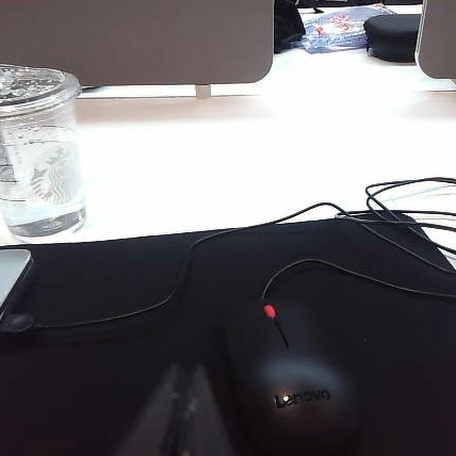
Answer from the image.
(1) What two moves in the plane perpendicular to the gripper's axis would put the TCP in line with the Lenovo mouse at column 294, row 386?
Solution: right by 1.4 in and down by 4.6 in
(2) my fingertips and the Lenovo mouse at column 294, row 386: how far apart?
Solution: about 6.0 in
